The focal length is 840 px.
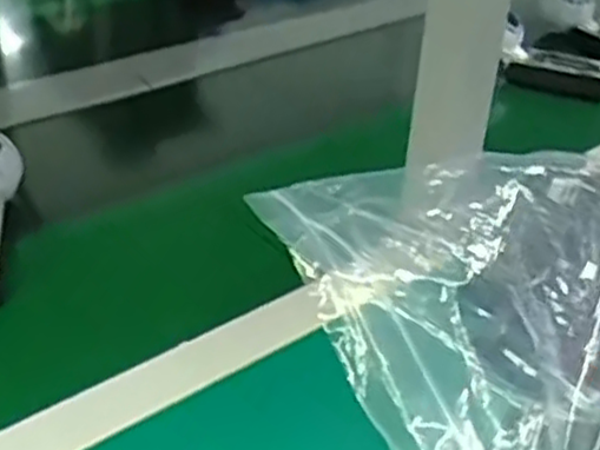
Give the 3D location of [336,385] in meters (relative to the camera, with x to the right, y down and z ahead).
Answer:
(0.021, 0.091, 0.475)

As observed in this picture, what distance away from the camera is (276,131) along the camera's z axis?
1314 mm

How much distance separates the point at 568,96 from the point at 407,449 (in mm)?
598

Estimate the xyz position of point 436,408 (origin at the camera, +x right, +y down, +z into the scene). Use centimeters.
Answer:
(7.3, 9.8, 45.1)

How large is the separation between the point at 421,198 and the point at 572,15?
23.72 inches

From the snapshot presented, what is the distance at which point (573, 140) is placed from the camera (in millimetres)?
990

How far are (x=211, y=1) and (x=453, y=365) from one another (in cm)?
82.7

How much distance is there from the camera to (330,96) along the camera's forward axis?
1.224m

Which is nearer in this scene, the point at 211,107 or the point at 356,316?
the point at 356,316

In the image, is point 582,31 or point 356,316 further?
point 582,31

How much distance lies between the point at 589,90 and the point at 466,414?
578 mm

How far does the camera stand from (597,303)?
0.538 metres

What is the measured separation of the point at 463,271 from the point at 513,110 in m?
0.535

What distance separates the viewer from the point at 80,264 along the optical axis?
0.738m

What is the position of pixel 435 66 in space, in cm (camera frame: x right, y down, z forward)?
(9.0, -10.5, 55.9)

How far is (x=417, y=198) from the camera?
1.756 feet

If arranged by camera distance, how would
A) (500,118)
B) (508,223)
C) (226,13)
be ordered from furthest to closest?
(226,13)
(500,118)
(508,223)

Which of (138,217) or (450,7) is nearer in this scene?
(450,7)

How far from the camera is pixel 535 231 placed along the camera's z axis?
534mm

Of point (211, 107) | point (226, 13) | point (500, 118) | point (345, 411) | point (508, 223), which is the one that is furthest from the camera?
point (211, 107)

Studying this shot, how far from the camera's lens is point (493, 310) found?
0.478 metres

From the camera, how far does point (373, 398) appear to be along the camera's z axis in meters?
0.465

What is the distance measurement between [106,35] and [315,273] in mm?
1059
